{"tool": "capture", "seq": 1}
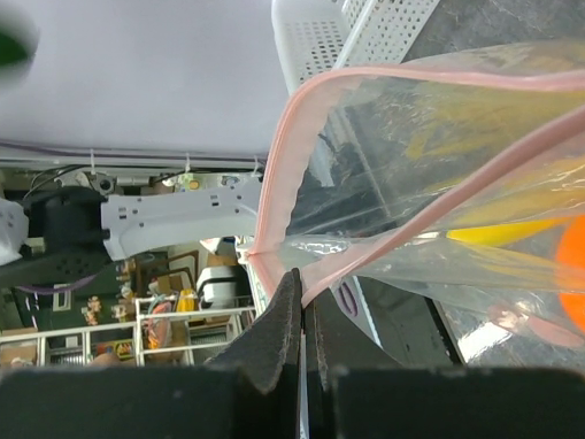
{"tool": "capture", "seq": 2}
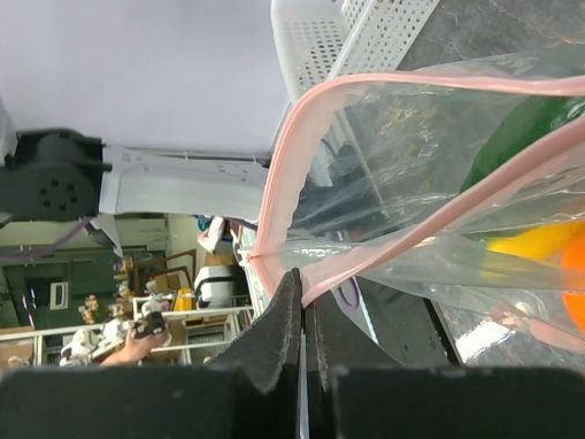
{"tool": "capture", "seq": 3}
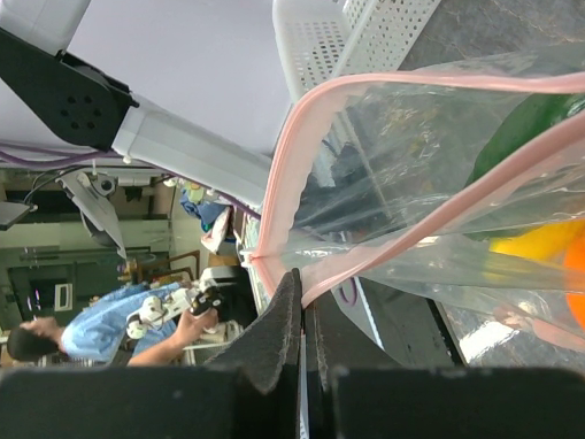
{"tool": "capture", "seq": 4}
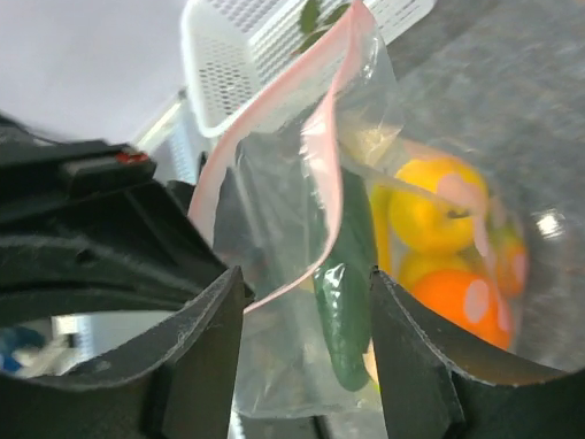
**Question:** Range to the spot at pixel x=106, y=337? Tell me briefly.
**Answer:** That's 83.3 cm.

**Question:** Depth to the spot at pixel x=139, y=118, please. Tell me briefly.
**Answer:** Around 85.7 cm.

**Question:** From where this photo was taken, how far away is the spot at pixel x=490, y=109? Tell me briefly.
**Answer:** It's roughly 44.7 cm from the lens.

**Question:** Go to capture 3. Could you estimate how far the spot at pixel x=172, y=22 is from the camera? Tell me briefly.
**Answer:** That's 67.7 cm.

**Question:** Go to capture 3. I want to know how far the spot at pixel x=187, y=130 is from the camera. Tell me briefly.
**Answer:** 48.5 cm.

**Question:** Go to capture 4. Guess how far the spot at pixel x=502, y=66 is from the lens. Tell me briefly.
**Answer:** About 44.6 cm from the camera.

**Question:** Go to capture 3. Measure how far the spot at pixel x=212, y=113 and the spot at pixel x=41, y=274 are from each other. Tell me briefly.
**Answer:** approx 394.5 cm

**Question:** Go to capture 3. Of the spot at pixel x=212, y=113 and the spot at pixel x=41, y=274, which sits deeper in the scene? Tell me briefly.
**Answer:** The spot at pixel x=41, y=274 is farther.

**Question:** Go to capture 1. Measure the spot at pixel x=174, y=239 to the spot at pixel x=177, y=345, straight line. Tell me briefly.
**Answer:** 343.0 cm or so.

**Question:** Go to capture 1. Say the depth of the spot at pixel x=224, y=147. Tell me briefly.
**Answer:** The camera is 93.4 cm from the spot at pixel x=224, y=147.

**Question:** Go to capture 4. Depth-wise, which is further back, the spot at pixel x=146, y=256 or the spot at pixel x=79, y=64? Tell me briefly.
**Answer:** The spot at pixel x=79, y=64 sits farther back.

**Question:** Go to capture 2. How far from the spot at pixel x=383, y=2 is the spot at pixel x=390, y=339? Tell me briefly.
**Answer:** roughly 39.9 cm

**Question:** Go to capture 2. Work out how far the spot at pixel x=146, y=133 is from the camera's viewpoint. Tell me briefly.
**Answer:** About 85.1 cm.

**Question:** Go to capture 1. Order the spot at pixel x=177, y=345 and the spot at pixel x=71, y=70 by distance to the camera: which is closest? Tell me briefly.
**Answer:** The spot at pixel x=71, y=70 is nearer.

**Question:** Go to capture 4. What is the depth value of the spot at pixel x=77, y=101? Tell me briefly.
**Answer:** About 78.3 cm.

